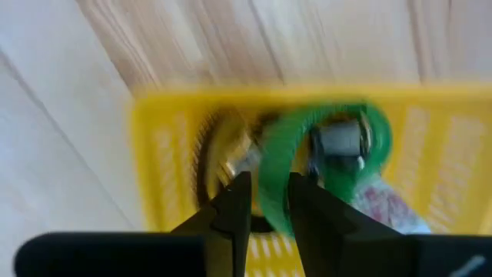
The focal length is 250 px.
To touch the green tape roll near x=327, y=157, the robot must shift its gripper 3cm to the right, 0cm up and 2cm forward.
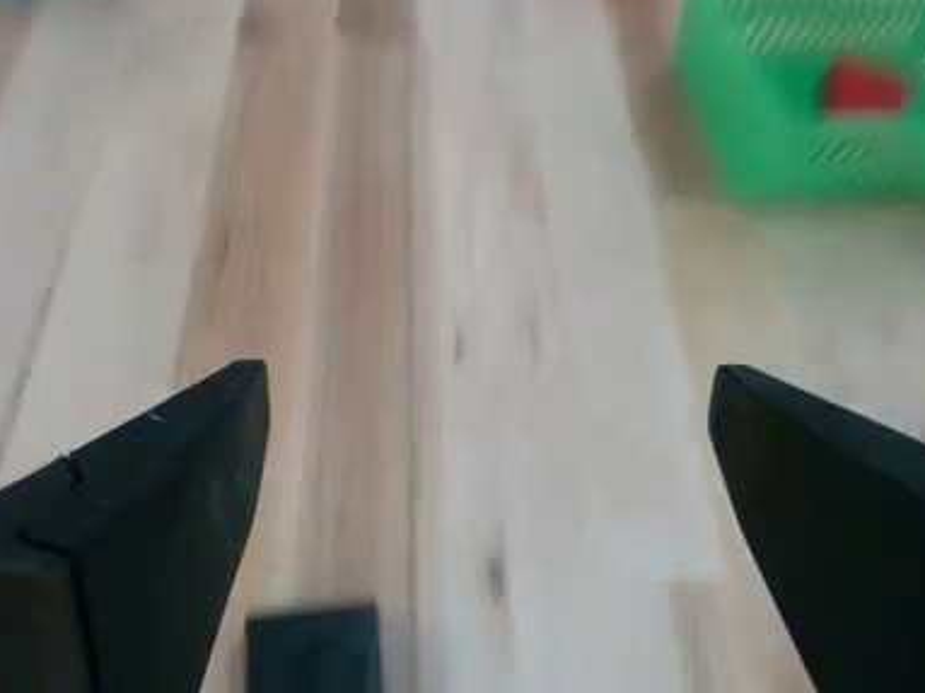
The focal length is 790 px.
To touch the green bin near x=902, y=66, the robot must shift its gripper 23cm to the right, 1cm up and 30cm forward.
